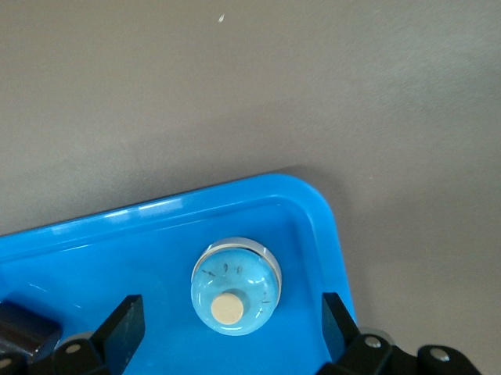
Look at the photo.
quick check: the tray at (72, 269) left or right of the tool tip Answer: To center on the tray, the arm must translate left.
Teleop check — nudging the hand 1.4 centimeters forward, would it still be short of the pale blue dome bell? Answer yes or no. Answer: Yes.
fingertips to the tray, forward component along the approach axis only in cm? No need to be exact. Answer: To be level with the tray, the gripper must still advance 8 centimeters.
